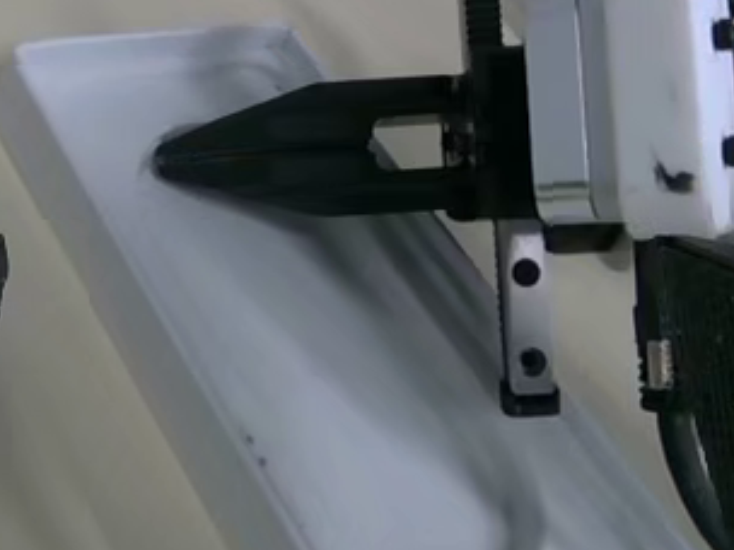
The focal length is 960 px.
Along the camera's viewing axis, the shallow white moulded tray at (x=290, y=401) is 21.6 cm out.
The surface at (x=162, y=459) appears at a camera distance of 19.2 cm.
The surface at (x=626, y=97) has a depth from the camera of 18.5 cm.
